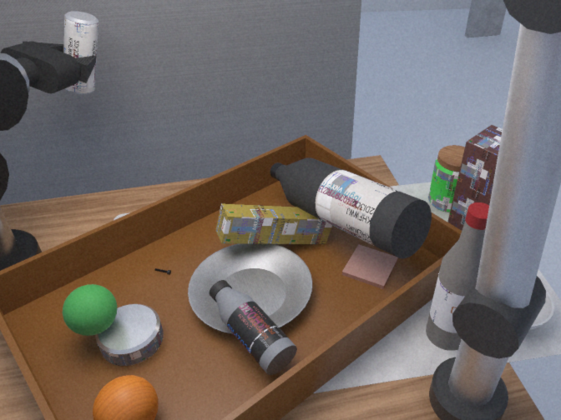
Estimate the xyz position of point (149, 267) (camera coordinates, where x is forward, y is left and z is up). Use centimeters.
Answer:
(85.3, 21.1, -9.4)

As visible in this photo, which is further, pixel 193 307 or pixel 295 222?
pixel 295 222

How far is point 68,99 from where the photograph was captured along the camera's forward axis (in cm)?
112.5

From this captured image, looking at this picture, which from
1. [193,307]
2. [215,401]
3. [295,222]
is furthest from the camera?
[295,222]

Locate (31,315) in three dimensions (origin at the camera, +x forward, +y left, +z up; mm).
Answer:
(786, 366, -156)

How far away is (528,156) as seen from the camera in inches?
15.67

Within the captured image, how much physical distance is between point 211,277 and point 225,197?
0.623ft

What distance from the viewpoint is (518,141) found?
39.7 cm

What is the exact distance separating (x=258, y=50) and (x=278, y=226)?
0.489m

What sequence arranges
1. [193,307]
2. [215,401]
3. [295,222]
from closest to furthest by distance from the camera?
1. [215,401]
2. [193,307]
3. [295,222]

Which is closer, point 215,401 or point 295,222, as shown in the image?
point 215,401

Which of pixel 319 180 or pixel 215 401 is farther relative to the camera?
pixel 319 180

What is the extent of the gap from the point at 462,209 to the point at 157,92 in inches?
27.53

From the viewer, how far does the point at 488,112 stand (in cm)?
270.5

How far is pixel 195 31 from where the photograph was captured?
108.2cm

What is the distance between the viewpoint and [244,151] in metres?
1.287

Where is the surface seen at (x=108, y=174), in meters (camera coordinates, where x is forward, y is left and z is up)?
(1.257, 0.407, 0.084)

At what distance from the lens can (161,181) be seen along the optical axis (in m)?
1.297

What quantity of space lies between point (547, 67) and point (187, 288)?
61.0 centimetres

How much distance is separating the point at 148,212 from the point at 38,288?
0.195m

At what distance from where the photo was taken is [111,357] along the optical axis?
2.288ft

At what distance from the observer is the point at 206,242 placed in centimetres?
89.4

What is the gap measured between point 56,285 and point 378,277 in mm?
499
